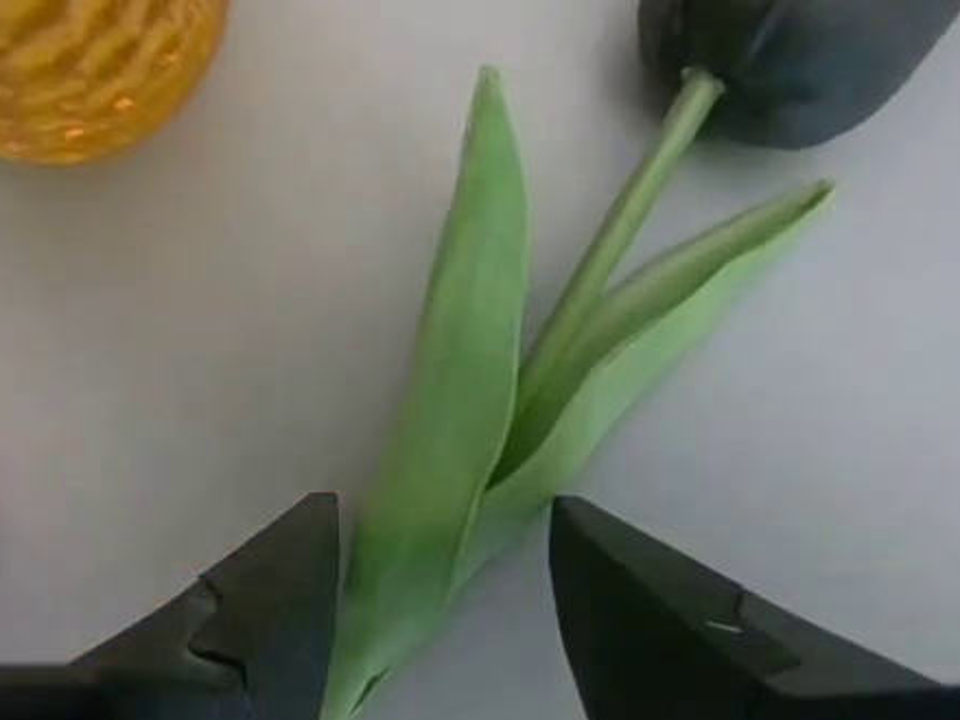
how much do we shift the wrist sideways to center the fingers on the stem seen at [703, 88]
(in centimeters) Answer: For the stem seen at [703, 88]: 2.9 cm to the right.
